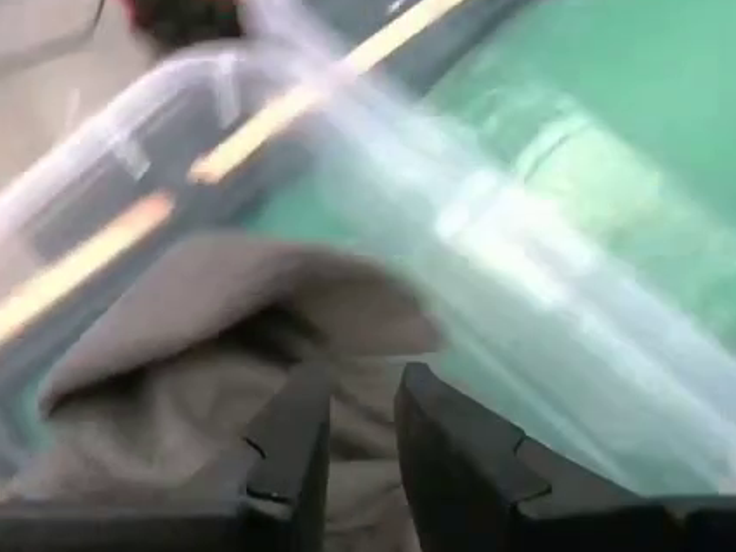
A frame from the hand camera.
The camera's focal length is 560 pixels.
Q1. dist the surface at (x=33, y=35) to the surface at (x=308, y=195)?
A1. approximately 1.401 metres

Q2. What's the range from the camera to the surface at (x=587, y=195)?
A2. approximately 0.327 metres

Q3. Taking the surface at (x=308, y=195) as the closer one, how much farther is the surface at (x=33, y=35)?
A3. approximately 1.011 metres

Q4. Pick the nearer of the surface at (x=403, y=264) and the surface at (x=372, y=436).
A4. the surface at (x=372, y=436)

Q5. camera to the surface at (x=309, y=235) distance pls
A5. approximately 0.304 metres

